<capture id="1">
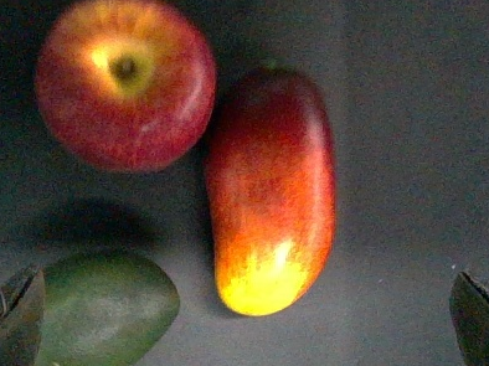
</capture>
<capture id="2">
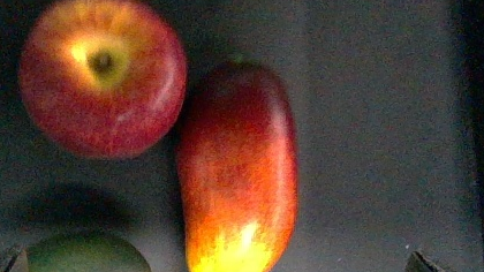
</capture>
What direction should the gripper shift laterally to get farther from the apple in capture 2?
right

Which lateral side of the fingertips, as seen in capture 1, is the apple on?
left

